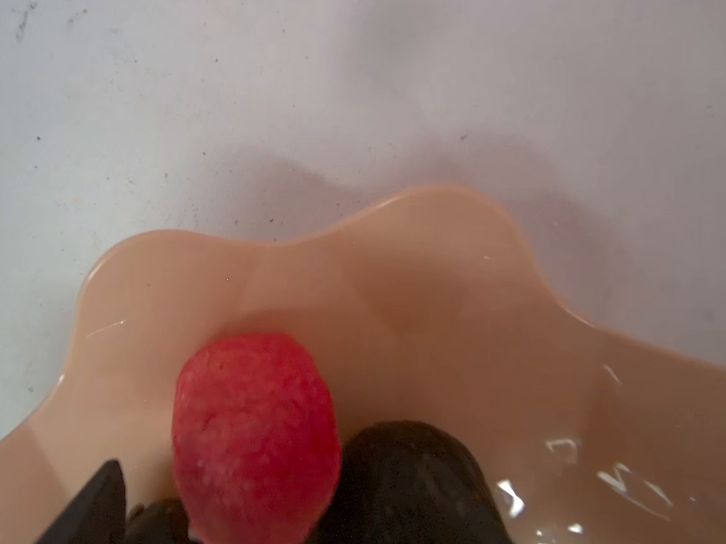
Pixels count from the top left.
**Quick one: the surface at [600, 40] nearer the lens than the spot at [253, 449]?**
no

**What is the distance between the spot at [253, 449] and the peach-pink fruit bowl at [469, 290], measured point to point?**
81 mm

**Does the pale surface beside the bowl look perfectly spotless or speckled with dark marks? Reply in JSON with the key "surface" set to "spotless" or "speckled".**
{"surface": "speckled"}

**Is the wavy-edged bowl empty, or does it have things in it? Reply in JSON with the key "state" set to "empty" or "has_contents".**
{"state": "has_contents"}

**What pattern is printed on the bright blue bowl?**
The bowl is not blue but a plain peach-pink, with no printed pattern.

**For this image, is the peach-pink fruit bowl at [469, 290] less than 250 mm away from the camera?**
yes

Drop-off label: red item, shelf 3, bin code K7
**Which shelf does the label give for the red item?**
The label gives shelf 3 for the red item.

